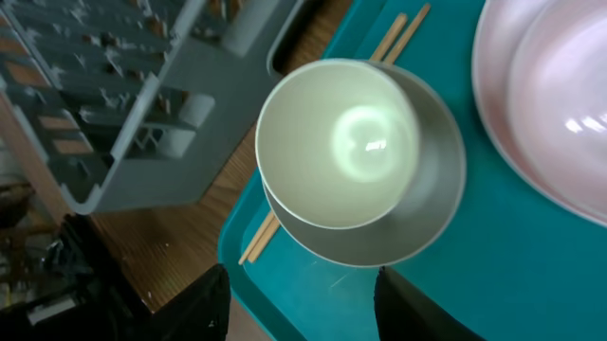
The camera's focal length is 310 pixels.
[request] How far away does the point at (90, 292) sit from the point where this was shot?
[reply] Roughly 0.353m.
[request] Please compare the point at (432, 318) and the point at (229, 242) and say which is nearer to the camera.
[reply] The point at (432, 318).
[request] Would the point at (515, 146) be more than 0.3m from the camera in this shot? True or false?
[reply] False.
[request] Compute the depth of the point at (204, 238) in camera coordinates.
[reply] Roughly 0.310m.
[request] The point at (161, 239) — depth?
[reply] Roughly 0.340m.
[request] Depth reading at the point at (219, 188)?
[reply] Roughly 0.298m.
